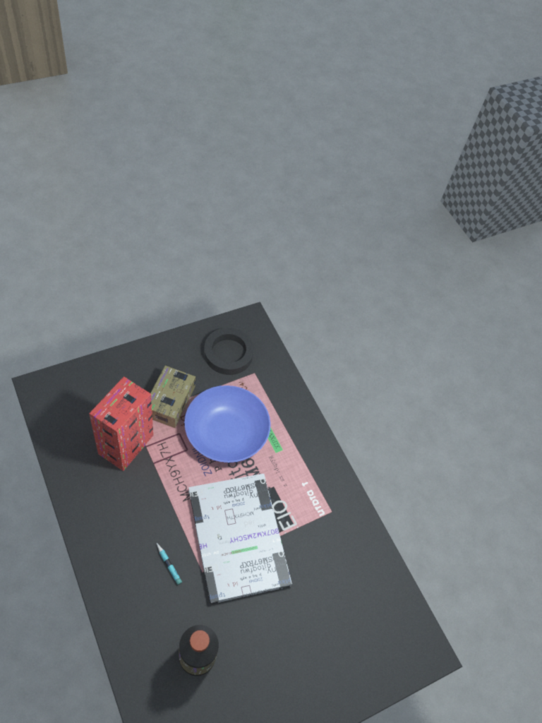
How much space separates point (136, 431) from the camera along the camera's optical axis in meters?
1.33

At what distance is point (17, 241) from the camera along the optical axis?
246.7cm

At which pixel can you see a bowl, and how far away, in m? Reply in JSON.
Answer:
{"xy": [227, 423], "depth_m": 1.463}

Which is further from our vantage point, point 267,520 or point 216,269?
point 216,269

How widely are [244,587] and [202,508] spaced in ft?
0.56

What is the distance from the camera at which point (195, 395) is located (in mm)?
1497

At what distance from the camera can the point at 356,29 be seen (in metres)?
3.41

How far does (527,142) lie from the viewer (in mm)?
2310

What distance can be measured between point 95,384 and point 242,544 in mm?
467

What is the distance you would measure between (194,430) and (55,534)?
75.0 centimetres

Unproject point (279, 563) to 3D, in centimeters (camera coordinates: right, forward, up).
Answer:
(1.5, 130.6, -37.8)

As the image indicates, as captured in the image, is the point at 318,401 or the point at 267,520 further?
the point at 318,401

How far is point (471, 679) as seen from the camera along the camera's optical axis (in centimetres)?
185.4

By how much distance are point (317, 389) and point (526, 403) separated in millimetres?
716

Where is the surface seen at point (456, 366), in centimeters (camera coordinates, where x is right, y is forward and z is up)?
(63.7, 239.4, -1.8)

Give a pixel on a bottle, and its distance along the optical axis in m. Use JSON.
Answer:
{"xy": [198, 649], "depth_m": 1.095}

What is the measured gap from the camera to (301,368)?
2.32 meters

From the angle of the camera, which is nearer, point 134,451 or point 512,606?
point 134,451

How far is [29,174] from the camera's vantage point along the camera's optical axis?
2646mm
